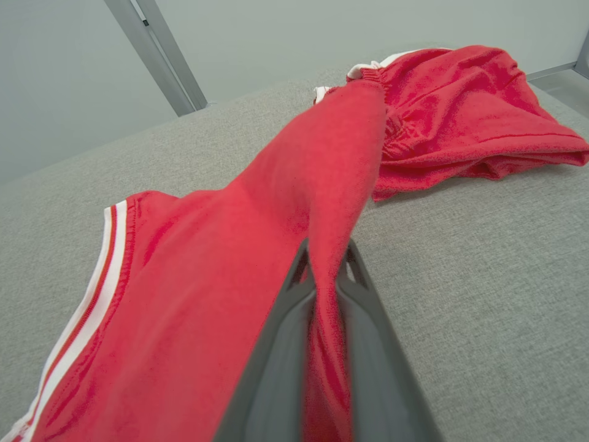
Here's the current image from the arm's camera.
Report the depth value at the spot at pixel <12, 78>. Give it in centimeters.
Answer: About 57.0 cm.
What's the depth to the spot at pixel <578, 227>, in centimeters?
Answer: Estimated at 16.9 cm.
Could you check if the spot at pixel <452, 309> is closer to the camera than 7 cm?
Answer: nope
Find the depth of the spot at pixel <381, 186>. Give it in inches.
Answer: About 7.9 in.
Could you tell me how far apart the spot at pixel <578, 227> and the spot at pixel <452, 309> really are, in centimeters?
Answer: Looks like 9.7 cm.
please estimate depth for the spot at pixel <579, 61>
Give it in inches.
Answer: I'd estimate 28.5 in.
